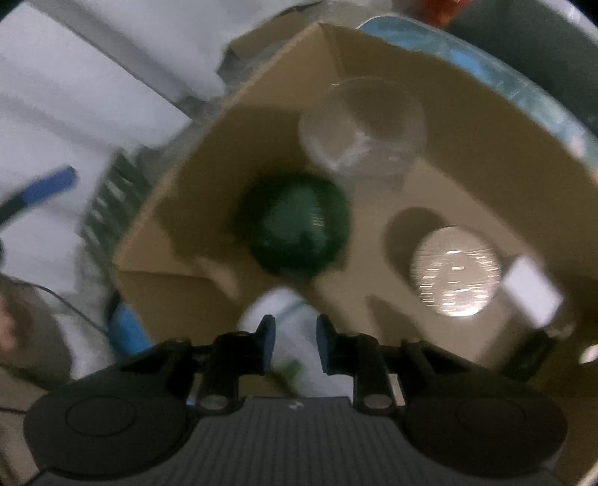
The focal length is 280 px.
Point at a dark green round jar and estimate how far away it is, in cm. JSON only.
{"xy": [295, 228], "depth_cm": 18.6}
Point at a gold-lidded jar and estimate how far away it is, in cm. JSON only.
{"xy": [454, 273], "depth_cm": 16.0}
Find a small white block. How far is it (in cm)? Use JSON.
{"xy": [530, 288], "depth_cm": 14.3}
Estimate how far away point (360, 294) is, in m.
0.219
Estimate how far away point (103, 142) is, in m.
0.724
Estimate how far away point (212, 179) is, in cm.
17.5
